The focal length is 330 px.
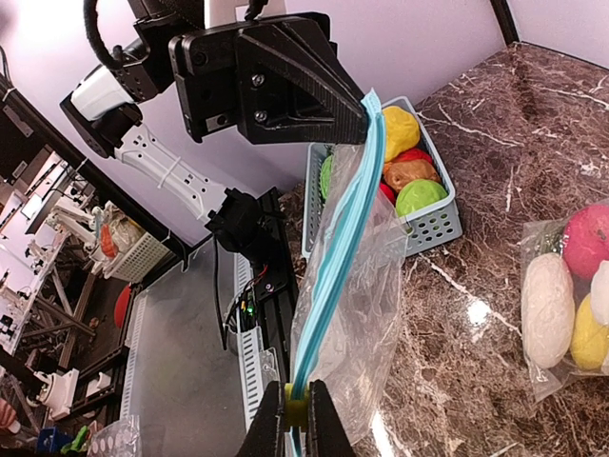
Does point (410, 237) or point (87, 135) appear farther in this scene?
point (87, 135)

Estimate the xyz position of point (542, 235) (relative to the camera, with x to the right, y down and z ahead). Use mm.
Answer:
(295, 8, 312)

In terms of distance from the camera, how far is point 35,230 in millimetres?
794

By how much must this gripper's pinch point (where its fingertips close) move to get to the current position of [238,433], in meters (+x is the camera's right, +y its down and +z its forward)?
(-0.081, 0.235, 0.298)

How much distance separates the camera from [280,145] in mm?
703

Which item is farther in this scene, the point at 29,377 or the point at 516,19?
the point at 29,377

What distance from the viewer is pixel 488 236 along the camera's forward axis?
0.364m

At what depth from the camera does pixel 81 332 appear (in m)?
2.865

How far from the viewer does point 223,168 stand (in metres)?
0.720

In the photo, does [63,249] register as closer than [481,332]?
No

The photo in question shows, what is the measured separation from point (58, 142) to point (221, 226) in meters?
0.466

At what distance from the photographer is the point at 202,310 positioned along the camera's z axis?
628 millimetres

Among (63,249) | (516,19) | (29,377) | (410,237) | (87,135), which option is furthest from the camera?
(63,249)

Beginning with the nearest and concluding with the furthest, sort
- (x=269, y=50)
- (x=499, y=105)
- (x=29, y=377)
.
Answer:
(x=269, y=50), (x=499, y=105), (x=29, y=377)

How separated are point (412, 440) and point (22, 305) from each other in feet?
10.677

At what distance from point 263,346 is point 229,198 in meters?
0.238

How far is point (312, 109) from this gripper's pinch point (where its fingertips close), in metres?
0.143

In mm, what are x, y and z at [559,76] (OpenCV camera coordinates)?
(493, -285, 424)

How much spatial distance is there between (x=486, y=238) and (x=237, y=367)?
408mm

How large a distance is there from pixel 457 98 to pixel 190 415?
76.8 centimetres

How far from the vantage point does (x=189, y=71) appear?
0.145 meters

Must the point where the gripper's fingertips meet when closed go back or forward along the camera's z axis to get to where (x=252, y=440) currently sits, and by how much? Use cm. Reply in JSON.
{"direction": "back", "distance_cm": 3.1}

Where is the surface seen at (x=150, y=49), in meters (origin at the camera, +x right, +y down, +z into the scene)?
(-0.118, -0.146, 0.219)

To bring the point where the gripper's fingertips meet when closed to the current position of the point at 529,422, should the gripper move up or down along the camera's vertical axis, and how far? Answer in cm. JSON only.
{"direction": "down", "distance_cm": 12.8}

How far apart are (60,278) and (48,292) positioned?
23.2 centimetres

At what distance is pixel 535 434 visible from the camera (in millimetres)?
201

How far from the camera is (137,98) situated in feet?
0.885
